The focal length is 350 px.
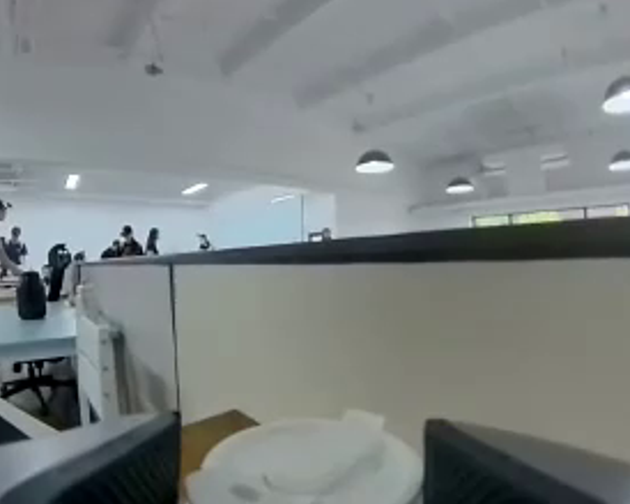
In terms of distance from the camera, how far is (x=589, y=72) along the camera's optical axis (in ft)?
11.423

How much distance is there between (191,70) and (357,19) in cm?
217.8

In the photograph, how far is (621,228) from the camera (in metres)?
0.221

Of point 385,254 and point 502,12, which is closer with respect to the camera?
point 385,254

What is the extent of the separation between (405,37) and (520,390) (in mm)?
4445

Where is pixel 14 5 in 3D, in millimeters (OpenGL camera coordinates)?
(-2673, 2231, -2103)

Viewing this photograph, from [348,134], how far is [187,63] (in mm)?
2782

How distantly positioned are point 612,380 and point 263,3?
161.57 inches

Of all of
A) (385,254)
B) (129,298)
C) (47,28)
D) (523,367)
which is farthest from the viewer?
(47,28)

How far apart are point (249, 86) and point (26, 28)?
9.459ft

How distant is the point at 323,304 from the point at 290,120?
16.490 feet

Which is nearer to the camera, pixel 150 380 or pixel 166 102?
pixel 150 380

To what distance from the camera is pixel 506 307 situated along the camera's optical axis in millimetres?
269

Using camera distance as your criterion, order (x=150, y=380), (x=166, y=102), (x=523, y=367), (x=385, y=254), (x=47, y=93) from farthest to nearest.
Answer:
(x=166, y=102)
(x=47, y=93)
(x=150, y=380)
(x=385, y=254)
(x=523, y=367)

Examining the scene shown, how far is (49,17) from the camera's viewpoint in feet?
8.183

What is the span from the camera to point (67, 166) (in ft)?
10.840

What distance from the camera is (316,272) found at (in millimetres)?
431

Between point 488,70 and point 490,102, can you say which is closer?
point 488,70

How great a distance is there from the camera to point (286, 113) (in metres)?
4.957

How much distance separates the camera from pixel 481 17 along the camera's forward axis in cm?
315.7

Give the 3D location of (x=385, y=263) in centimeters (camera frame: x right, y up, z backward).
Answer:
(7.3, -1.2, -35.8)

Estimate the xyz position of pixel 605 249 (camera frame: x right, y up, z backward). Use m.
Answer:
(0.218, 0.002, -0.219)

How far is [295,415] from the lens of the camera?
0.459 m
